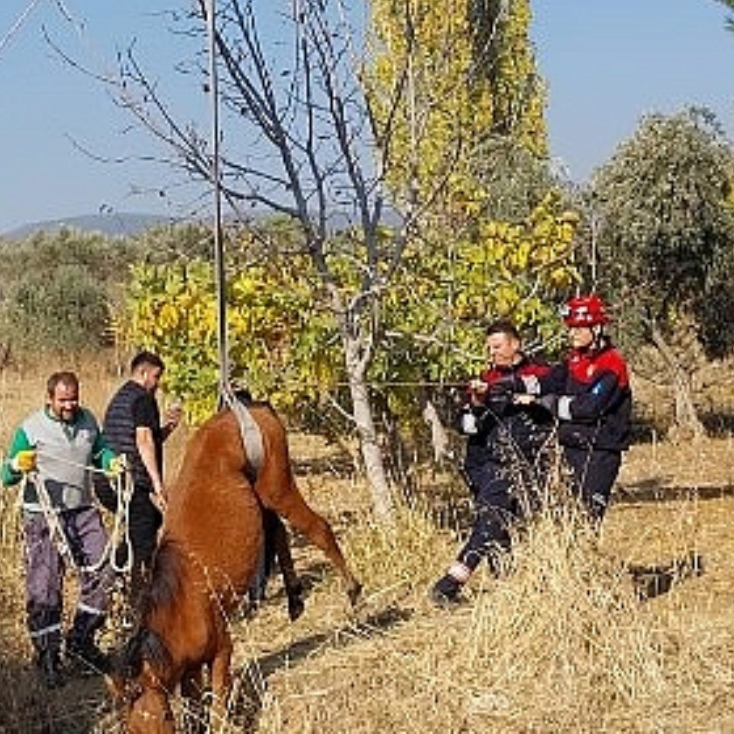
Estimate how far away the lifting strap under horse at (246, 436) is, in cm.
665.2
